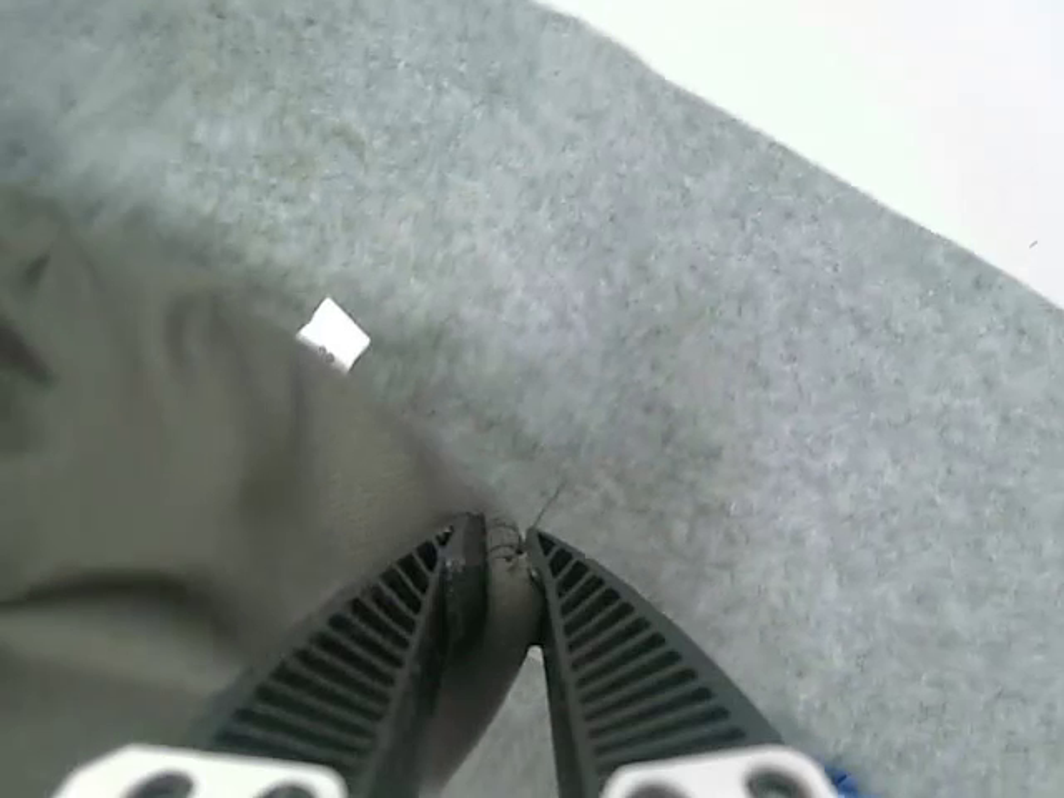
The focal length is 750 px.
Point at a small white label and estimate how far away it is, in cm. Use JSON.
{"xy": [334, 333], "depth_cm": 23.1}
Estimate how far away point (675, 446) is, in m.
0.271
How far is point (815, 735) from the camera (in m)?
0.270
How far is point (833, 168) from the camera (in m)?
0.330
